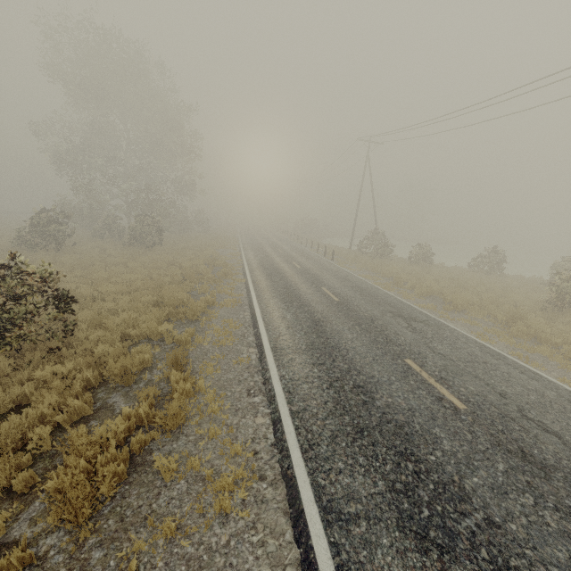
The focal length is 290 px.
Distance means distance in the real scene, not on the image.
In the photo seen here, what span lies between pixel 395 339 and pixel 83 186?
29812 mm

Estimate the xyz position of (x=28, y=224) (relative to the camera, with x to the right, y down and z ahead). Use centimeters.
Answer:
(-1675, -398, 1858)

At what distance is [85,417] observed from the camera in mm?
5312

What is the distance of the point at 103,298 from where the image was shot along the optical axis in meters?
11.3

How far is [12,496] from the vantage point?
12.7 feet

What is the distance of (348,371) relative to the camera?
6.93m

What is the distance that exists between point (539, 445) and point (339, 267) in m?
17.3

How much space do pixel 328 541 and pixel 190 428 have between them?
286cm

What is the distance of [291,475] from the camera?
4.22 m

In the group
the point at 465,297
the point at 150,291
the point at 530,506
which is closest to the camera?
the point at 530,506

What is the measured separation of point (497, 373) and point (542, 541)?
4.71 metres

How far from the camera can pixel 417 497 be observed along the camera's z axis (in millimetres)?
3900

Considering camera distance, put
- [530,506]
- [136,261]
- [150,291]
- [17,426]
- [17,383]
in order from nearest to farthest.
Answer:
[530,506]
[17,426]
[17,383]
[150,291]
[136,261]

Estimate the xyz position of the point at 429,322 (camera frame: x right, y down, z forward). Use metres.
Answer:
(5.51, 1.42, 10.92)

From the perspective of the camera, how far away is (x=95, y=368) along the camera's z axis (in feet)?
21.6

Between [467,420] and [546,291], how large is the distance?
18.3m

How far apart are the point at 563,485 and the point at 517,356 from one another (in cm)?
573

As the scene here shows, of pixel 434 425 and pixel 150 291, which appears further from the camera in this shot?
pixel 150 291

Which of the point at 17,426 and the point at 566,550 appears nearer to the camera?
the point at 566,550

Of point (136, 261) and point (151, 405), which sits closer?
point (151, 405)

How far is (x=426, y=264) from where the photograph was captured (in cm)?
2580

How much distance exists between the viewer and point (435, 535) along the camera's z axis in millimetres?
3441
